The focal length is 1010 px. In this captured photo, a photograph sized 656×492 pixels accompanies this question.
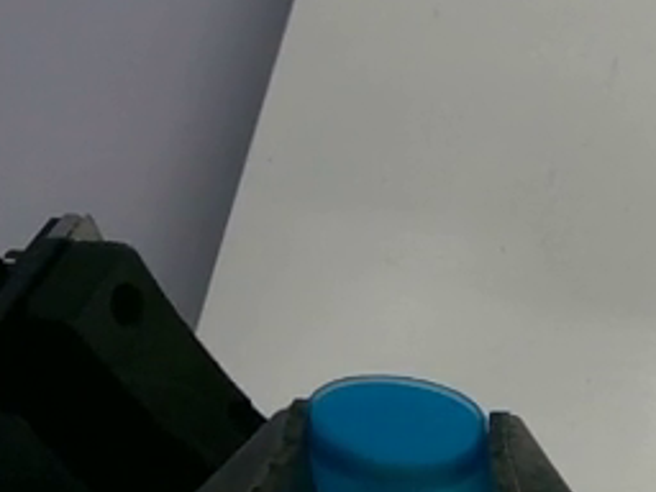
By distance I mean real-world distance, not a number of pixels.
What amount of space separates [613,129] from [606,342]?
0.120 m

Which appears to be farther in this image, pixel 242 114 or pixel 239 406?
pixel 242 114

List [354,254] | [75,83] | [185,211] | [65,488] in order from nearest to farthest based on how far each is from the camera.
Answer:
[65,488] → [354,254] → [75,83] → [185,211]

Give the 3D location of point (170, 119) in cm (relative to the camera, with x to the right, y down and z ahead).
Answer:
(-11.8, -9.6, 79.4)

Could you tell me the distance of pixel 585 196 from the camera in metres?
0.549

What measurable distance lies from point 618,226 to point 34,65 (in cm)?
41.9

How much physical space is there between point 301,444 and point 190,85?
692 mm

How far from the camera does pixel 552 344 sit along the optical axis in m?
0.538

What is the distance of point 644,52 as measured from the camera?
21.57 inches

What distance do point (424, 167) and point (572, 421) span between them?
0.668ft

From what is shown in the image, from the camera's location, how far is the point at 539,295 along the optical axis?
0.553m

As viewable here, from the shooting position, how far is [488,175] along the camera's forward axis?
0.605 meters

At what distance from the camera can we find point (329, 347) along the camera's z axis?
662 mm

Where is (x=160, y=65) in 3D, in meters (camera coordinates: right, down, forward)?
(-0.124, -0.135, 0.784)

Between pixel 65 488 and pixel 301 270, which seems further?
pixel 301 270

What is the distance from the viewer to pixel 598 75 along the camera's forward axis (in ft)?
1.858

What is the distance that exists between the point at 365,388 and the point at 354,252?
20.88 inches

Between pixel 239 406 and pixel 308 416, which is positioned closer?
pixel 308 416

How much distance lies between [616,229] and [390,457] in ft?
1.397

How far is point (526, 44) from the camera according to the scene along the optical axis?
61.1cm

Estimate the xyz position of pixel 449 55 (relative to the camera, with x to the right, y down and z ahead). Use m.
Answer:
(0.080, -0.123, 0.657)

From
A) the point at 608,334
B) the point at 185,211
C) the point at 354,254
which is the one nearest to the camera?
the point at 608,334

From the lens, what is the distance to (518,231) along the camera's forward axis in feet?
1.890
